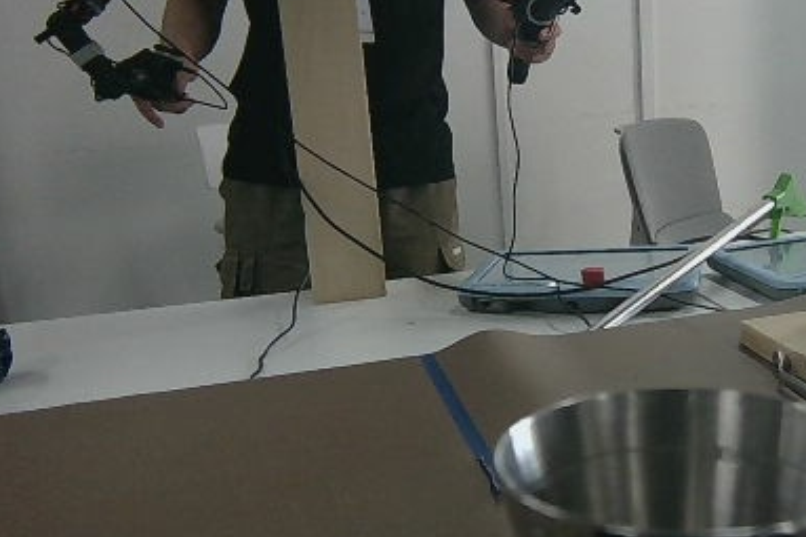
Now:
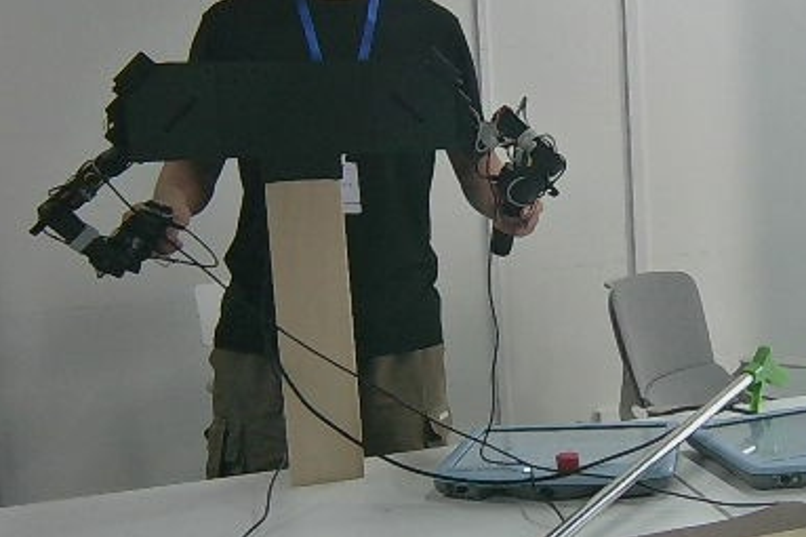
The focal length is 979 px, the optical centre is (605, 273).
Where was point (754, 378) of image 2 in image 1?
[775, 203]
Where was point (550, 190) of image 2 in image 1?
[571, 7]
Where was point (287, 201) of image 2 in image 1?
[301, 10]
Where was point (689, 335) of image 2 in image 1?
[698, 183]
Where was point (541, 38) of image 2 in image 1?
out of view
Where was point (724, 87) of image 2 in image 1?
out of view
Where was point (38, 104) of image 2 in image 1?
out of view
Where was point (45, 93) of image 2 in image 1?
out of view
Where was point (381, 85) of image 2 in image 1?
out of view
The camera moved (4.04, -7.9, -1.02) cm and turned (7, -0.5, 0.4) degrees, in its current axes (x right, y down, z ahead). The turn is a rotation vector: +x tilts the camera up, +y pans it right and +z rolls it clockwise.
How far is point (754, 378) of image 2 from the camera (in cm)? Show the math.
Match in image 1: (775, 203)
Lens distortion: small
With the camera's turn undone = (775, 203) rotated by (-7, 0.5, -0.4) degrees = (784, 322)
Shift in y = 322 - 378 = -56 px
Pixels from centre = 322 - 273 = 49 px
Depth = (focal length * move down - pixels from centre * move ahead) / shift = (979 * (-7.9) - 49 * (-1.02)) / (-56) = (-7734.1 - (-49.98)) / (-56) = -7684.12 / (-56) = 137.2 cm
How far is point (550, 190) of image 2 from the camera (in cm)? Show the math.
Match in image 1: (571, 7)
Lens distortion: small
With the camera's turn undone = (571, 7) rotated by (-7, 0.5, -0.4) degrees = (579, 132)
Shift in y = 132 - 190 = -58 px
Pixels from centre = 132 - 273 = -141 px
Depth = (focal length * move down - pixels from centre * move ahead) / shift = (979 * (-7.9) - (-141) * (-1.02)) / (-58) = (-7734.1 - 143.82) / (-58) = -7877.92 / (-58) = 135.8 cm
